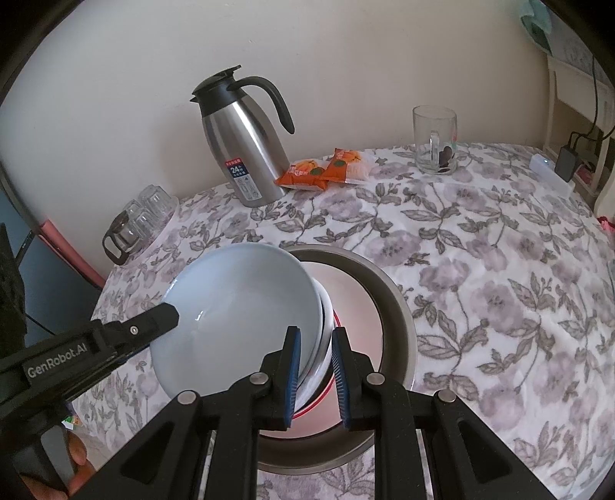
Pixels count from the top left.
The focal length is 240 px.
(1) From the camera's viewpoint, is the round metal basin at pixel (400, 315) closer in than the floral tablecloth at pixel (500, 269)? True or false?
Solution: true
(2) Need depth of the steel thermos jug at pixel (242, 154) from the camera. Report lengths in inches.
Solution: ~14.3 in
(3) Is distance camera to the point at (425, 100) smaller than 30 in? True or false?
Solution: true
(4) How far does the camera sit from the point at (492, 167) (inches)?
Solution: ~13.2 in
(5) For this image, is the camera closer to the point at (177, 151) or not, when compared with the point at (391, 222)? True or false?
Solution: false
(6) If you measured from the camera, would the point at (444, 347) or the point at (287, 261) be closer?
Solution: the point at (287, 261)
